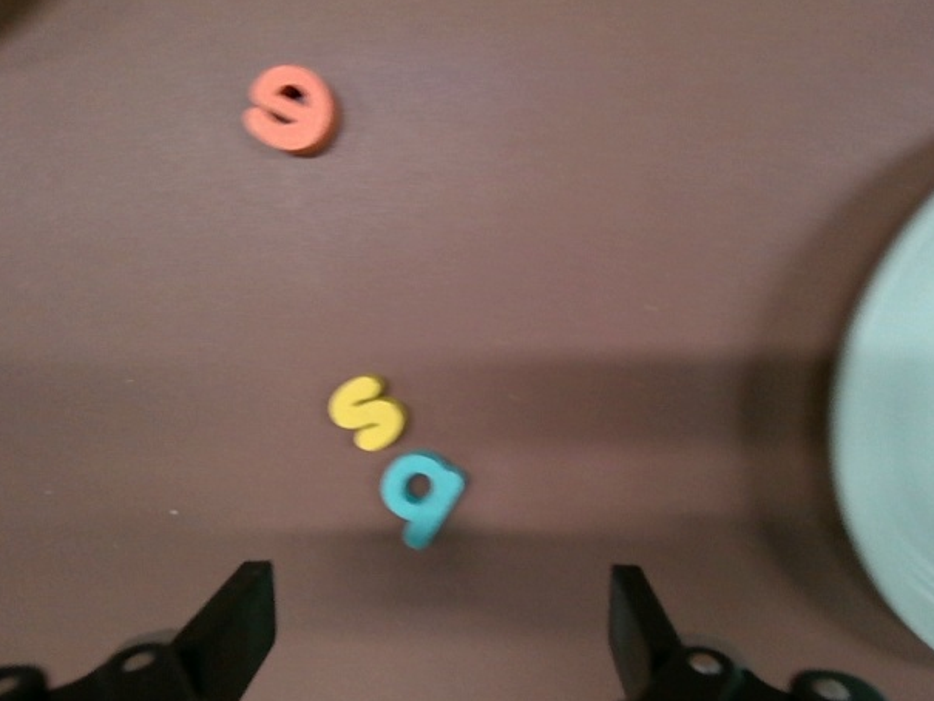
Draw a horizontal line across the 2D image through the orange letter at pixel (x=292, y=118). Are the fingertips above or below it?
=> Below.
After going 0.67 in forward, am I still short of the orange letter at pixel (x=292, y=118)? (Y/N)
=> Y.
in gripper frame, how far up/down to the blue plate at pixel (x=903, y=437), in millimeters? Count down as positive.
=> -31
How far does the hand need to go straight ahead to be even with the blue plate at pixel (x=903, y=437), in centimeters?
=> 3.6
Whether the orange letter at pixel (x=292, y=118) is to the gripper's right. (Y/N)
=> N.
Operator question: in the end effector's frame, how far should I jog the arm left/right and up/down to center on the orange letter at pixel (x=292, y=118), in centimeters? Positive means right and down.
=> (-5.1, -13.4)
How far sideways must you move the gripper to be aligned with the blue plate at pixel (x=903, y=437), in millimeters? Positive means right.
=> 150
